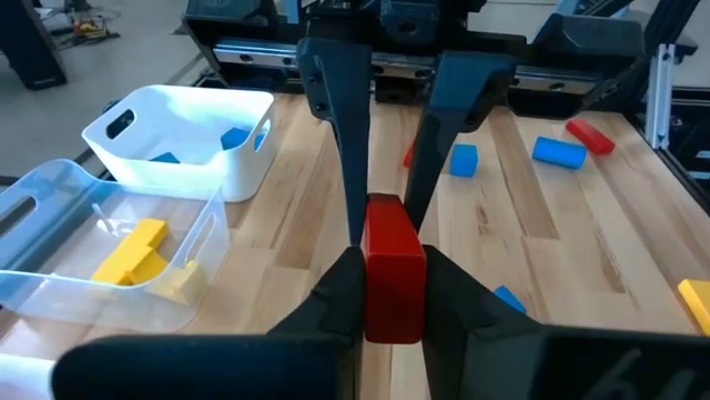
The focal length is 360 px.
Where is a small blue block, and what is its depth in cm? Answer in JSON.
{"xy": [464, 156], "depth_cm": 45.9}
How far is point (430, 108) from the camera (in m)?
0.15
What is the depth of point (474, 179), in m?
0.47
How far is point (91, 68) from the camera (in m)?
2.82
